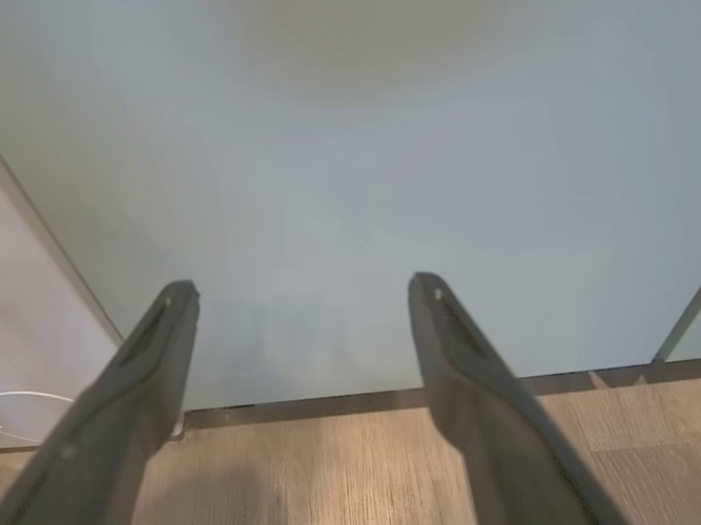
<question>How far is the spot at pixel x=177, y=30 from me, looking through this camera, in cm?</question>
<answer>Roughly 19.8 centimeters from the viewpoint.</answer>
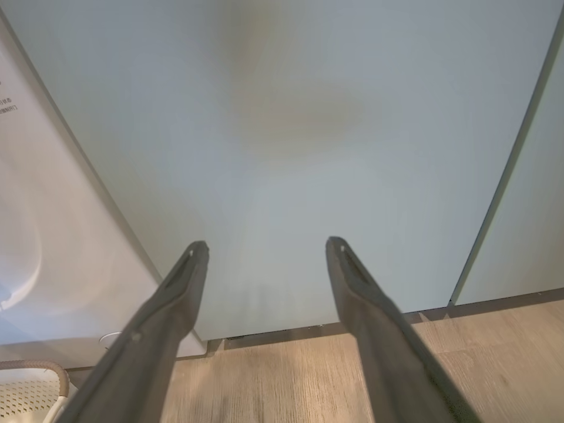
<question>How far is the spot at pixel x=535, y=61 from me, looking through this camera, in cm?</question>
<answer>Roughly 24.7 centimeters from the viewpoint.</answer>
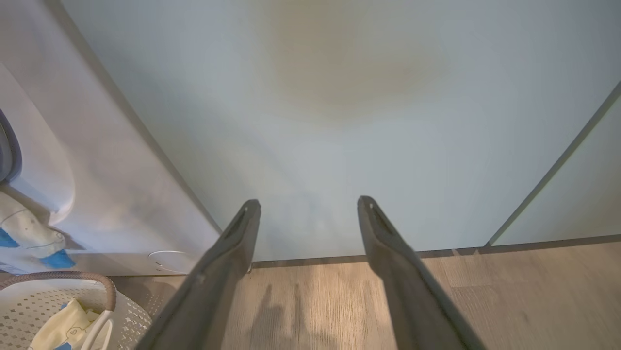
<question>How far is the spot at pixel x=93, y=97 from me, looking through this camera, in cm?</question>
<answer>Roughly 18.2 centimeters from the viewpoint.</answer>
